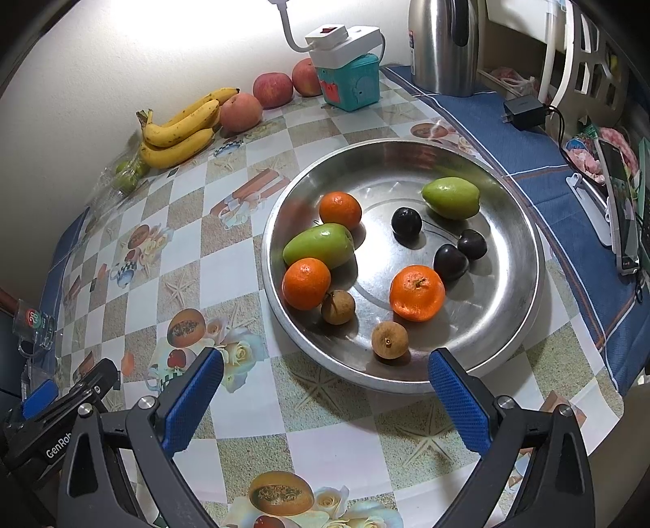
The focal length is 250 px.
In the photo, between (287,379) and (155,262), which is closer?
(287,379)

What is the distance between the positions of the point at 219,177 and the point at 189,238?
4.01 inches

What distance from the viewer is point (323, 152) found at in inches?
10.99

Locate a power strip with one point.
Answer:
[348,50]

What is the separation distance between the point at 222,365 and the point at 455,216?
0.21 m

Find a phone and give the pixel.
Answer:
[620, 207]

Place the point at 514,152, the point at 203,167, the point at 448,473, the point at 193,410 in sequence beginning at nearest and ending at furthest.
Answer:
the point at 193,410 → the point at 448,473 → the point at 514,152 → the point at 203,167

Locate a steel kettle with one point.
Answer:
(443,45)

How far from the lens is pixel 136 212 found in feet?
1.09

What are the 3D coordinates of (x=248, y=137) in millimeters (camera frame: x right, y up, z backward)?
(-119, 224, -336)

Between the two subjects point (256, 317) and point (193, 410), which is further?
point (256, 317)

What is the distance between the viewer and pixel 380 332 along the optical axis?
162 mm

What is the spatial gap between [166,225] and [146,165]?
0.24 m

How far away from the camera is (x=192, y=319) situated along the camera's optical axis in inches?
8.75

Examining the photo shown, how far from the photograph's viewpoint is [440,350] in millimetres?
102

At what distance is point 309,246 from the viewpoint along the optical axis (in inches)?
7.46

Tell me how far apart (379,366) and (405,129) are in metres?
0.29

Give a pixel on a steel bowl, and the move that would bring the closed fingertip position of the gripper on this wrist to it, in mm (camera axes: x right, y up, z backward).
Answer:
(507, 228), offset (167, 83, -51)

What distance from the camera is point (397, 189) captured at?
23.5 cm

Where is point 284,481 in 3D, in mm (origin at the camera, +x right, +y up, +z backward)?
(-29, -153, -142)

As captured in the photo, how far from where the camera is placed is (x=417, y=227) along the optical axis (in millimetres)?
196
